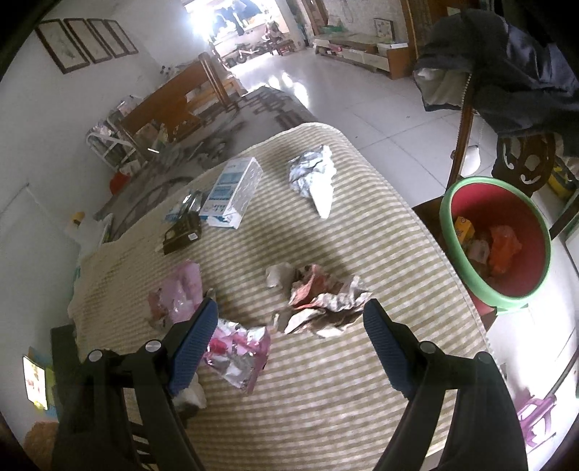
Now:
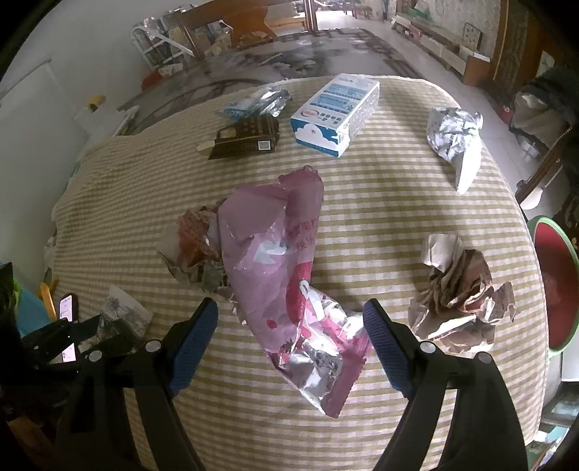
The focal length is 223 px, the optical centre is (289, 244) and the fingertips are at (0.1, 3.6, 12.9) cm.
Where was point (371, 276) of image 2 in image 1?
[263, 302]
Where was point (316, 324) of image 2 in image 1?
[227, 338]
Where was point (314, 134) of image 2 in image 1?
[215, 221]
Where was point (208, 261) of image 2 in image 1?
[166, 315]
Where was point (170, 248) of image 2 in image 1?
[148, 313]
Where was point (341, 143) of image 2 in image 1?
[232, 221]
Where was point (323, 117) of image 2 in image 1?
[215, 208]
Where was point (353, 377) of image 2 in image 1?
[261, 367]
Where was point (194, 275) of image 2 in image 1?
[162, 325]
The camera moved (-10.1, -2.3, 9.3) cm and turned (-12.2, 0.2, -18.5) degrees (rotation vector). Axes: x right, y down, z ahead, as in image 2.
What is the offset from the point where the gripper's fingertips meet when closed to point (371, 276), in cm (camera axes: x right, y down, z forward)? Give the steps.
In image 1: (263, 302)
Lens distortion: small
With the camera's turn undone = (263, 302) rotated by (12.2, -0.2, 18.5) degrees = (254, 243)
Parallax in x = 254 - 371 = -117 px
Pixels from centre = 254 - 289 = -35 px
Depth = (focal length * move right - pixels from centre * move ahead) / parallax = (223 * (-10.1) - (-35) * 9.3) / (-117) = (-2252.3 - (-325.5)) / (-117) = -1926.8 / (-117) = 16.5 cm
Right of the camera: about 6.3 cm
Down from the camera: about 2.6 cm
Offset = (right, down, depth) - fingertips = (6.3, 2.6, 16.5) - (0.1, 3.6, 12.9) = (6.2, -1.0, 3.6) cm
Would the fingertips close on that exact spot? no
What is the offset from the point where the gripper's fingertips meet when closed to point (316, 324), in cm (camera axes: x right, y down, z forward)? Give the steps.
In image 1: (227, 338)
Lens distortion: too large to triangulate
Depth by eye: about 12.8 cm
Right of the camera: about 1.6 cm
Down from the camera: about 4.9 cm
Offset = (right, down, depth) - fingertips = (1.6, 4.9, 12.8) - (0.1, 3.6, 12.9) = (1.5, 1.3, -0.1) cm
Would the fingertips close on that exact spot? maybe
